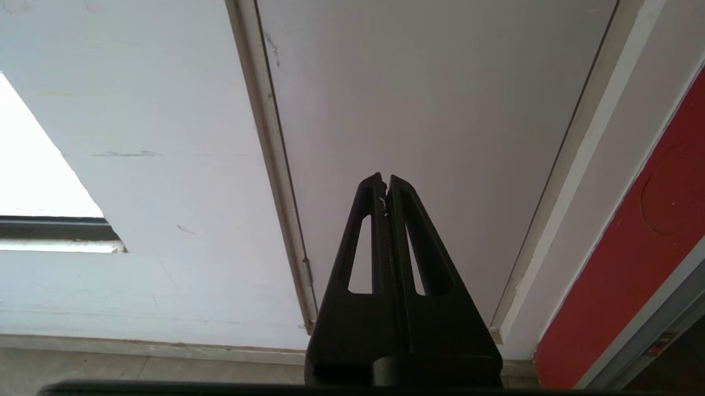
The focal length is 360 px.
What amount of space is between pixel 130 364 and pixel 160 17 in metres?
1.166

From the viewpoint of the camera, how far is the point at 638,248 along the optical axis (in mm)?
611

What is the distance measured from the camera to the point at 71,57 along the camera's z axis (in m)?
0.564

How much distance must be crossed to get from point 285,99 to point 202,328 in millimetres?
819

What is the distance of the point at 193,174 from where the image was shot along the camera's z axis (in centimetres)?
70.0

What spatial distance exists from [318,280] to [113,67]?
635 millimetres

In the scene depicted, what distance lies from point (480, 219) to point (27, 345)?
1.560 m

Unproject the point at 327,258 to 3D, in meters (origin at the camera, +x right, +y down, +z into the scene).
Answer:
(-0.064, 0.139, 0.879)

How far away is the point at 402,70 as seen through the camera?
1.878 feet

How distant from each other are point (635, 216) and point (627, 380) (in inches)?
14.18

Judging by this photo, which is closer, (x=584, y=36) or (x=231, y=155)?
(x=584, y=36)

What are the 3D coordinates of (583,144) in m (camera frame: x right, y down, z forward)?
(0.403, -0.101, 0.624)

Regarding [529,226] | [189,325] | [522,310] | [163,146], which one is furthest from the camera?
[189,325]

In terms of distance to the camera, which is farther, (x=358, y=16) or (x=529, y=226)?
(x=529, y=226)

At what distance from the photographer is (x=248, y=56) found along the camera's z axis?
0.570 meters

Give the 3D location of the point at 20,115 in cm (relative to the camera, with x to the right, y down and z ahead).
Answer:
(-67.4, -17.5, 71.9)

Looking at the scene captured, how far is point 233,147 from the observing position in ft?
2.141

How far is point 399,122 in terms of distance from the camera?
0.631 meters

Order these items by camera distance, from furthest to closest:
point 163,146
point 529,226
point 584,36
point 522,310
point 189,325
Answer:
point 189,325, point 522,310, point 529,226, point 163,146, point 584,36

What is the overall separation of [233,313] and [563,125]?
3.062ft

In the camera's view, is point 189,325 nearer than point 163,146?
No

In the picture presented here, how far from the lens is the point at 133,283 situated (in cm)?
96.8

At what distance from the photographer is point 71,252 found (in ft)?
2.962
